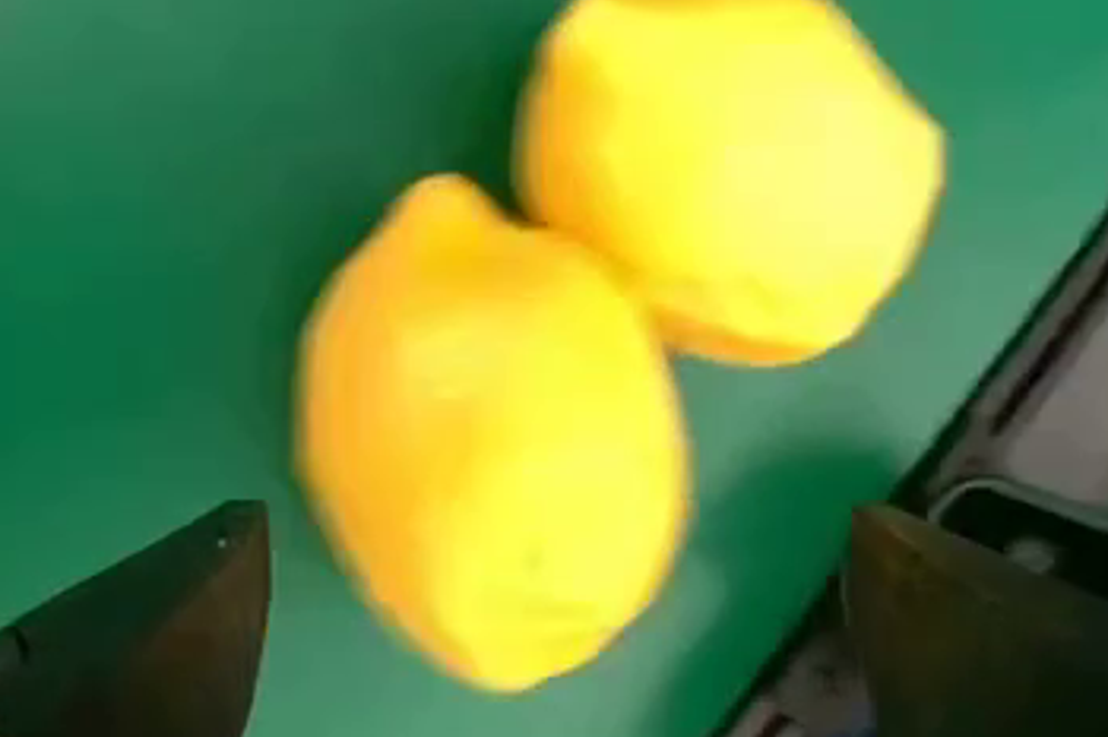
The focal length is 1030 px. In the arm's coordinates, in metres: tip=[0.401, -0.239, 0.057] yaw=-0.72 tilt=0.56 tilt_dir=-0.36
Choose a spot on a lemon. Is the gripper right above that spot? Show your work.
Lemon: at (726, 156)
Spot straight below the gripper: (458, 517)
Gap right in the picture ≈ 0.040 m
Gap up in the picture ≈ 0.043 m
Picture right, in the arm's axes = (cos(yaw), sin(yaw)) = (cos(-0.72), sin(-0.72)) = (0.752, -0.659)
Picture up, in the arm's axes = (-sin(yaw), cos(yaw)) = (0.659, 0.752)
Move = gap right × picture right + gap up × picture up = 0.040 × (0.752, -0.659) + 0.043 × (0.659, 0.752) = (0.058, 0.006) m
Goal = tip + move = (0.401, -0.239) + (0.058, 0.006) = (0.459, -0.233) m
Length of the move = √(0.058² + 0.006²) = 0.058 m
Lined up (within 0.02 m)? 0.058 ≥ 0.02, so no
